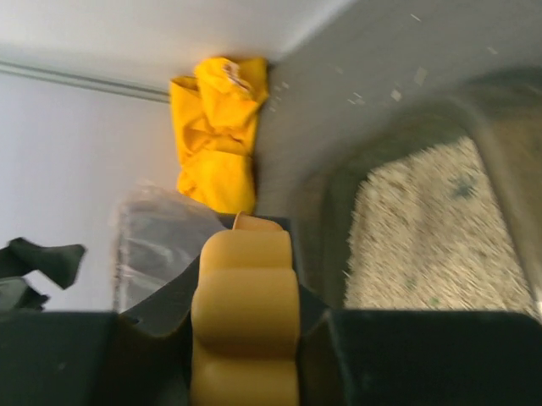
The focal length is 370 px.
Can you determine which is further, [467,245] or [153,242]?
[153,242]

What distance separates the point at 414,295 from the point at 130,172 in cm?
76.5

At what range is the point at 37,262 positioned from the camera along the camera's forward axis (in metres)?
0.452

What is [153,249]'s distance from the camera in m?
0.333

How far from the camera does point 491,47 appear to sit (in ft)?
1.027

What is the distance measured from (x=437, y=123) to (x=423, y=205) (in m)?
0.072

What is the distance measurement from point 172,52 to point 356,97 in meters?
0.434

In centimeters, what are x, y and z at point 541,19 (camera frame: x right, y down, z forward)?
(19.5, -13.3, 28.0)

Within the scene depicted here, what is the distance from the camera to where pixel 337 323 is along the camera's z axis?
42 mm

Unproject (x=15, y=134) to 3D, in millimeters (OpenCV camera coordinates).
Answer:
(-582, -156, 789)

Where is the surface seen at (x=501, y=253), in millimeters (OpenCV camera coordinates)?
(164, 36, 271)

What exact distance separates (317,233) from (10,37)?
0.734 metres

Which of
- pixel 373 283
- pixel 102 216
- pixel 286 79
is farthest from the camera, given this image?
pixel 102 216

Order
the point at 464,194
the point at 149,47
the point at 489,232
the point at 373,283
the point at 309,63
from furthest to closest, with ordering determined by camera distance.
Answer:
the point at 149,47
the point at 309,63
the point at 373,283
the point at 464,194
the point at 489,232

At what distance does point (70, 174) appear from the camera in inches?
33.05

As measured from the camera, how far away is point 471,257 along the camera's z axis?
0.291 metres

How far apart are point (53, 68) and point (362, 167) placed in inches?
31.07

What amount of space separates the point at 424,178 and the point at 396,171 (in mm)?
34

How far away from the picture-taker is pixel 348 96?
0.485 metres

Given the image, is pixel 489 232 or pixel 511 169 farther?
pixel 489 232

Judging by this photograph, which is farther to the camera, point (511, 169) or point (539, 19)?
point (539, 19)

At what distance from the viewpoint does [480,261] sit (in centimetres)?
28.4

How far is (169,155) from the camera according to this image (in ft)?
3.131
